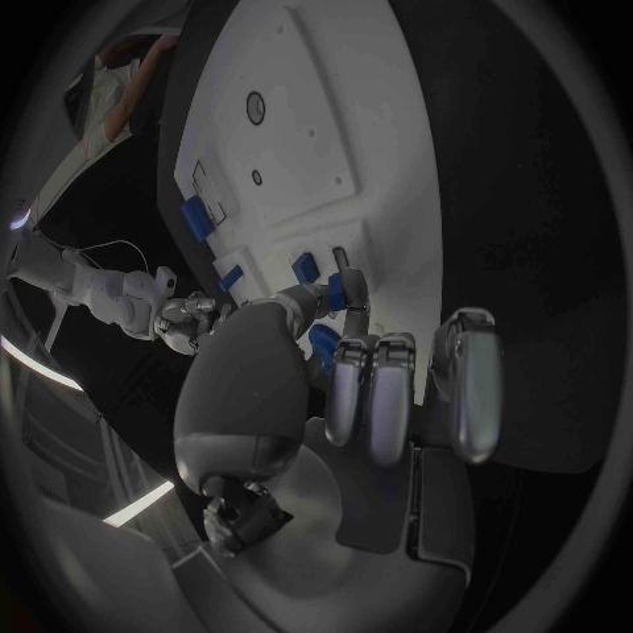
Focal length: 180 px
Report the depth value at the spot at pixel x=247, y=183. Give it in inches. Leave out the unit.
5.7
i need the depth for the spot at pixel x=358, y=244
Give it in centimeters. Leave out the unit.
12.2
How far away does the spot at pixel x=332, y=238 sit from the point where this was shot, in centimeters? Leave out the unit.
13.1
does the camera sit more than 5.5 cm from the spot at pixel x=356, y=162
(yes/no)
yes
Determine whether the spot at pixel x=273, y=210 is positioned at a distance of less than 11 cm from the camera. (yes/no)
no
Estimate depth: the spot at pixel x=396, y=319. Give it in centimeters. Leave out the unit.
15.2
